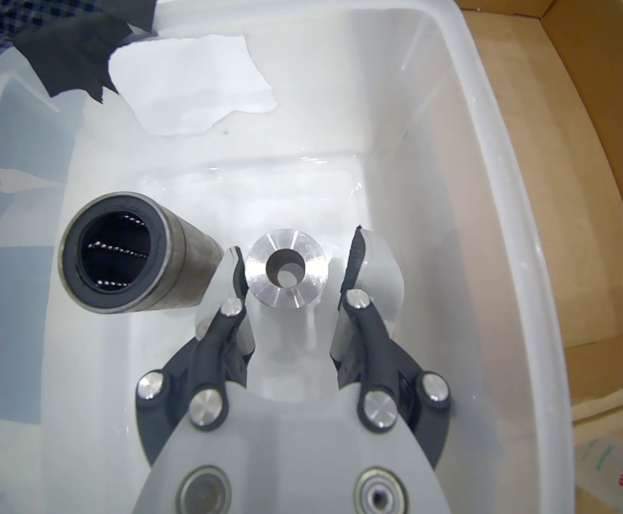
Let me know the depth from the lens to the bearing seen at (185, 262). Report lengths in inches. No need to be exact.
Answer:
4 inches
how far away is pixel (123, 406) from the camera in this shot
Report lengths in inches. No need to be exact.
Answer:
6 inches
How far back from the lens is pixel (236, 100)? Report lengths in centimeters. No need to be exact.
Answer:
12 centimeters
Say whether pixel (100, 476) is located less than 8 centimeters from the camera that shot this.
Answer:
nope
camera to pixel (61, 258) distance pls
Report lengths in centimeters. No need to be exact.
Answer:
9 centimeters
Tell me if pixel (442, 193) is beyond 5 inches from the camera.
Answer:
nope
